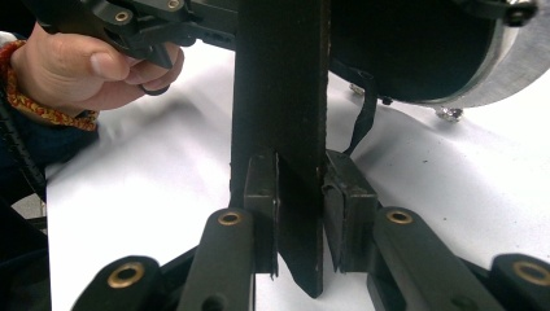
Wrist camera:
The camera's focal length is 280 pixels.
| point (125, 51) camera depth (cm) | 14.4 |
| point (59, 162)/point (56, 217) closer to camera | point (56, 217) |
| point (396, 219) or point (39, 83) in front | point (396, 219) |
| distance between point (112, 130) and point (125, 51) (cm) | 15.2 |
| nearer item, point (166, 259) vs point (112, 130) | point (166, 259) |
